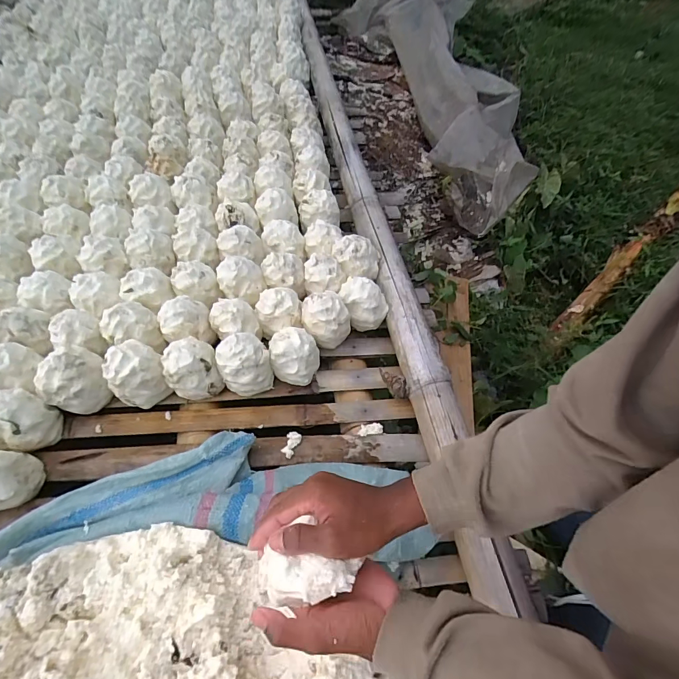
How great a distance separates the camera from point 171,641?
17.82 inches

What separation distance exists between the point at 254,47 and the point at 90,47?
49.2 cm

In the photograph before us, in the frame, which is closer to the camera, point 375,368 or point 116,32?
point 375,368

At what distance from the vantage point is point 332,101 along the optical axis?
3.638 ft

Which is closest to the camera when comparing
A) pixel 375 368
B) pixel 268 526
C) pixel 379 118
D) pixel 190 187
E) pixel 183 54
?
pixel 268 526

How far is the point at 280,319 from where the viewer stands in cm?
68.6

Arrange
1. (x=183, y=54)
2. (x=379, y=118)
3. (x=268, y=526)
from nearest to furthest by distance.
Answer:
(x=268, y=526)
(x=183, y=54)
(x=379, y=118)

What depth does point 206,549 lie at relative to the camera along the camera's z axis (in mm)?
486

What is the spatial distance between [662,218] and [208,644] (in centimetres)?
271.5

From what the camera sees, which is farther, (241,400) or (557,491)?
(241,400)

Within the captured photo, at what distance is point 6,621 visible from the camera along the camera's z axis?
44.1 centimetres

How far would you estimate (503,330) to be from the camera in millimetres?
1856

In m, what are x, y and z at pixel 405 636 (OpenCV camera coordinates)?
(0.055, 0.247, 0.322)

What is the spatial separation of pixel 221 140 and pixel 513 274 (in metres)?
1.589

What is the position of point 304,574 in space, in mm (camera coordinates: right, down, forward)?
(-30, 203, 333)

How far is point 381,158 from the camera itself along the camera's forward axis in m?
2.387

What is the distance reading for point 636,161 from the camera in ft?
7.198

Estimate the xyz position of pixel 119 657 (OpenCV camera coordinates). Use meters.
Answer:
(-0.251, 0.363, 0.442)

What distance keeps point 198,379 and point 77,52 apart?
120.7 centimetres

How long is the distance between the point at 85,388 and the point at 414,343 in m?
0.529

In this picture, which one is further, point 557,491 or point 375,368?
point 375,368

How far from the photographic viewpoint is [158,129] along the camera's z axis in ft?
3.114

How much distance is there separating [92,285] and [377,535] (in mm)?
628
